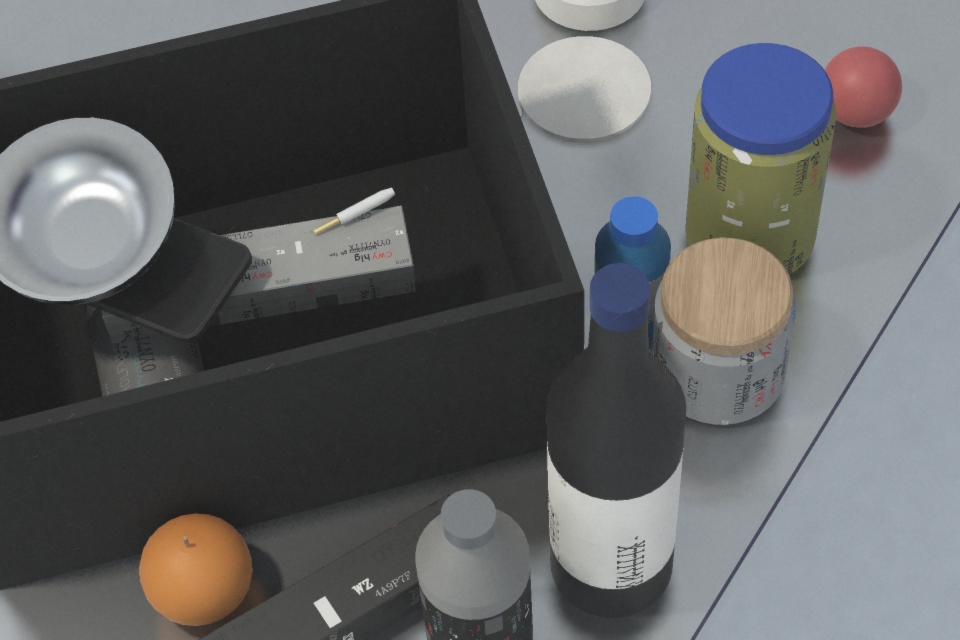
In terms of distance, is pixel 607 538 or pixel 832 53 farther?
pixel 832 53

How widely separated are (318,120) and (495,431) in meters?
0.258

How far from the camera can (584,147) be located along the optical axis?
1.427m

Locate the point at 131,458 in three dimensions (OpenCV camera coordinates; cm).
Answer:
(-20.3, 8.1, 117.0)

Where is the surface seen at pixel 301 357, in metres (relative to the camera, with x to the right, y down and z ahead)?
(-0.101, 0.021, 1.137)

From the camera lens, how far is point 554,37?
1.485 meters

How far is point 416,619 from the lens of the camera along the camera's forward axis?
1.230 m

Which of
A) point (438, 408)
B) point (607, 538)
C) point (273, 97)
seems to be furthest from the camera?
point (273, 97)

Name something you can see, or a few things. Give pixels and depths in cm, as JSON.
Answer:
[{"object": "ball", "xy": [864, 86], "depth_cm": 138.3}]

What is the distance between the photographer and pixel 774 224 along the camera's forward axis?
129.5 cm

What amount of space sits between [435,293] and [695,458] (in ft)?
0.697

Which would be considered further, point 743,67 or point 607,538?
point 743,67

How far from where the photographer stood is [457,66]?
4.441 feet

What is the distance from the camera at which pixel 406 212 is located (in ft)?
4.587

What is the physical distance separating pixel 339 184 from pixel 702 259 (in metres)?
0.293

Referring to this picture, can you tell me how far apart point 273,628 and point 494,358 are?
0.207m

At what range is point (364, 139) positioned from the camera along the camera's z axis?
1390mm

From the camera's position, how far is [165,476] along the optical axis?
3.925 feet
